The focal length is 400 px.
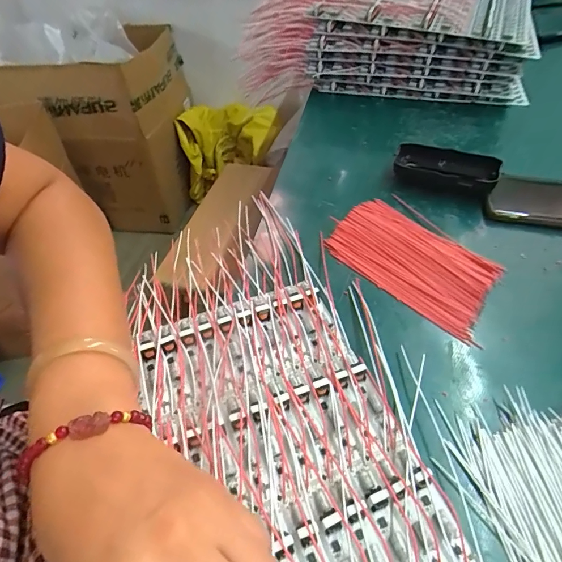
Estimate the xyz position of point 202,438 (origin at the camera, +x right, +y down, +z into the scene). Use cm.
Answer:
(-4.9, 9.8, 25.1)

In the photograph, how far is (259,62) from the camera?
2.075 feet

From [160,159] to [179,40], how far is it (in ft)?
1.20

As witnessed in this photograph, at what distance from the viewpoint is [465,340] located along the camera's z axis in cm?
31.3

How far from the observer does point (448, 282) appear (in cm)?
33.9

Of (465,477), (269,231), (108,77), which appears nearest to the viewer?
(465,477)

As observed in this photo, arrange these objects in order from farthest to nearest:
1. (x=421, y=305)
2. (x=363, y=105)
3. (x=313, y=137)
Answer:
(x=313, y=137) → (x=363, y=105) → (x=421, y=305)

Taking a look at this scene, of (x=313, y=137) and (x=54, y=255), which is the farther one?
(x=313, y=137)

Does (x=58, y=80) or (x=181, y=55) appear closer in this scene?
(x=58, y=80)

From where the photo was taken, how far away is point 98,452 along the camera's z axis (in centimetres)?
18.8

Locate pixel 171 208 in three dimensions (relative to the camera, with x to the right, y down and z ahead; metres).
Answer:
(-0.374, -0.250, 1.378)

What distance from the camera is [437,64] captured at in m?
0.53

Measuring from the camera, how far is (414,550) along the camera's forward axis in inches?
8.74

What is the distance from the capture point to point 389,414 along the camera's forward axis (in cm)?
26.9

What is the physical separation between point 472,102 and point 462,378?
0.44 m

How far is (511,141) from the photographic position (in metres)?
0.92

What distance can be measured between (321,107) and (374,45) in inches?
5.18

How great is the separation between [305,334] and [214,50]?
3.679ft

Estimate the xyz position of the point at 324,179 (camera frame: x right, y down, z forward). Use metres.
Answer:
(0.085, -0.196, 0.774)

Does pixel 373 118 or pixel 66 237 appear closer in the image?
pixel 66 237

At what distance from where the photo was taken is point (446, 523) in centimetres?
22.7

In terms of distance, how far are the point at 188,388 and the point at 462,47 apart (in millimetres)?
519

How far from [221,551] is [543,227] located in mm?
396
